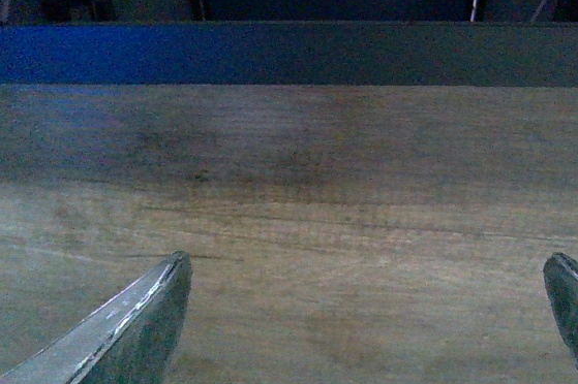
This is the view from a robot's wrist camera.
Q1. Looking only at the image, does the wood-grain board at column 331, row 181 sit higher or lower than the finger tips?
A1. In the image, the wood-grain board at column 331, row 181 appears higher than the finger tips.

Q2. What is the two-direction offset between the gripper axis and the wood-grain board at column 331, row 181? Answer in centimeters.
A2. Go 0.8cm left and 5.9cm down.

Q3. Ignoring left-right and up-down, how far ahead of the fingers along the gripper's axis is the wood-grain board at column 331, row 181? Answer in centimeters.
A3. Close to 14.0cm.

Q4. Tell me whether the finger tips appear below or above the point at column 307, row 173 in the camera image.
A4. The finger tips appear below the point at column 307, row 173 in the camera image.

